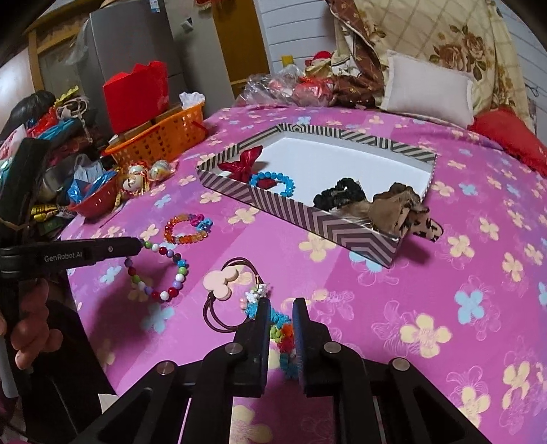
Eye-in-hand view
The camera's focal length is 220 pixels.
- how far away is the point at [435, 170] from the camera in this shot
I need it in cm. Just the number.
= 30.0
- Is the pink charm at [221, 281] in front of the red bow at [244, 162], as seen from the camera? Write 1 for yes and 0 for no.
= 1
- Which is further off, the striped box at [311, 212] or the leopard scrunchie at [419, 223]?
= striped box
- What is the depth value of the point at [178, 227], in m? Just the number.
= 0.299
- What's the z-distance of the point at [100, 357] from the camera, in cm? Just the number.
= 15.2
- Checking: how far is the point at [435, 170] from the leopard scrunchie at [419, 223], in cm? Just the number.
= 24.1
